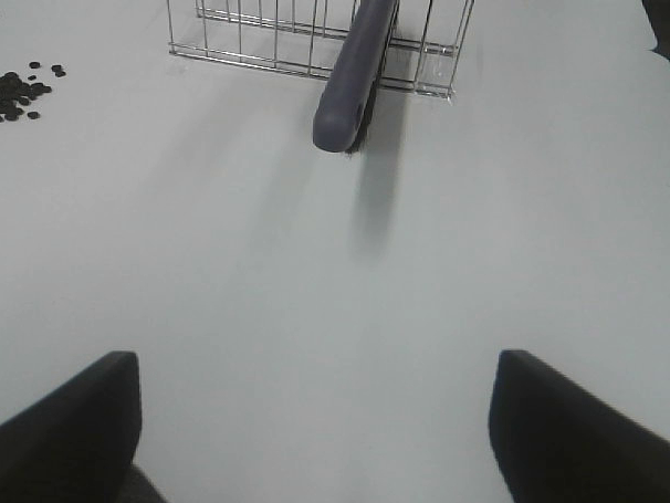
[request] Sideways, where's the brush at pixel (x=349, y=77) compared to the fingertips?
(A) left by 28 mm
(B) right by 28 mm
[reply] (B) right by 28 mm
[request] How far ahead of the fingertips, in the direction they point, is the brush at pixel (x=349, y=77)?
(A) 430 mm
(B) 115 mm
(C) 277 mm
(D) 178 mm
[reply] (C) 277 mm
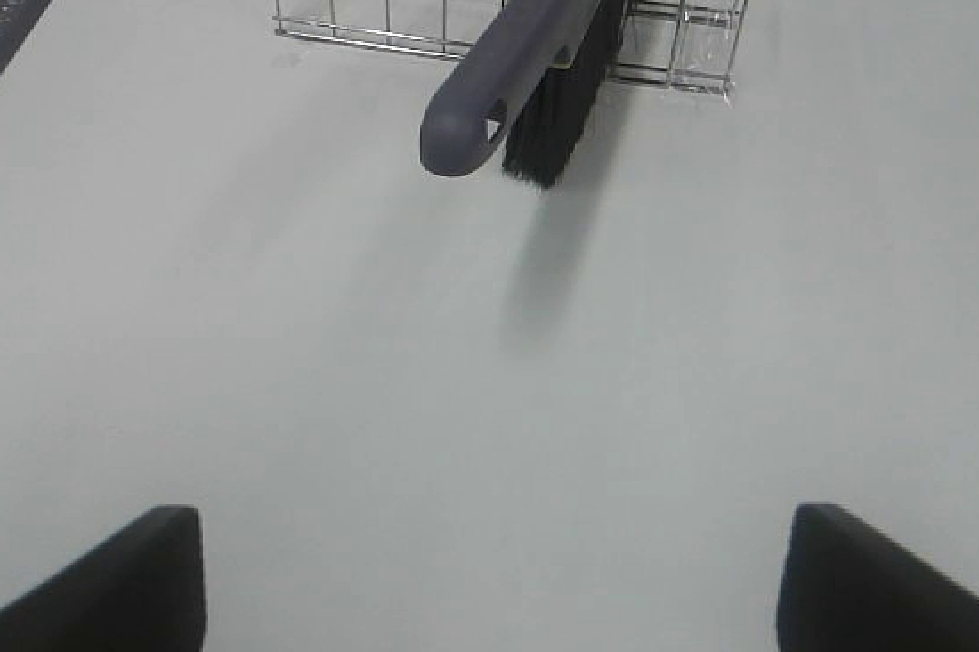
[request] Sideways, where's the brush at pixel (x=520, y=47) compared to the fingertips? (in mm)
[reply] Right by 17 mm
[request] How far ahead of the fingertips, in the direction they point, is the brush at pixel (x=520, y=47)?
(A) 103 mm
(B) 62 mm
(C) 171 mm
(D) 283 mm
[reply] (D) 283 mm
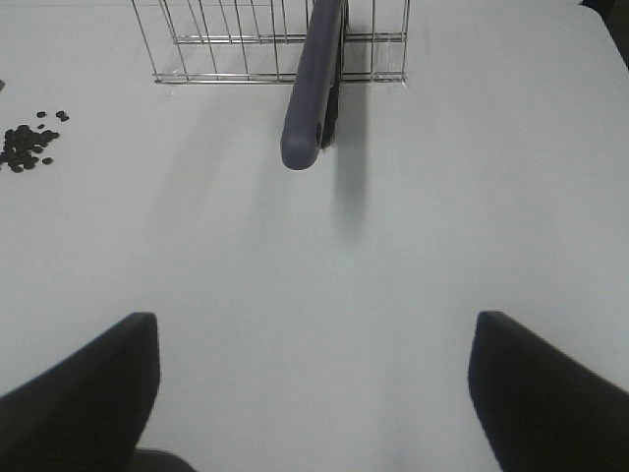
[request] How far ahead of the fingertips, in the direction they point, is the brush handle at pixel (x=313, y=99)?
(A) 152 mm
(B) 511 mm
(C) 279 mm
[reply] (C) 279 mm
